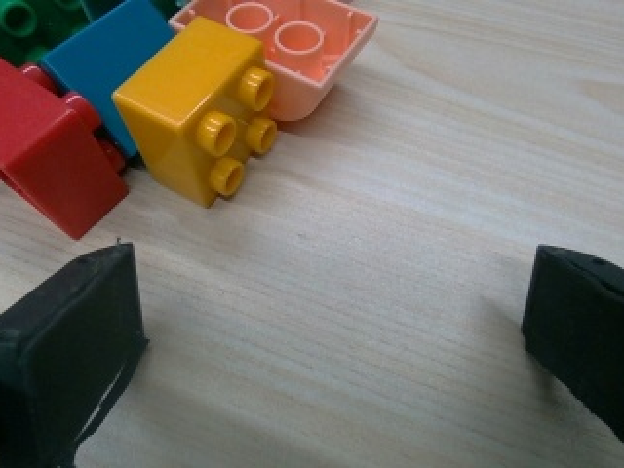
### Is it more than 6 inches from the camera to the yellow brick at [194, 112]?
No.

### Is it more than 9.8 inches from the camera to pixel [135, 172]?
No.

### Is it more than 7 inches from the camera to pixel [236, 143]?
No.

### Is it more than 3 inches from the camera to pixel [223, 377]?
Yes.

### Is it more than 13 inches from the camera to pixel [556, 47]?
No.

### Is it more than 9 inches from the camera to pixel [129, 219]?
No.

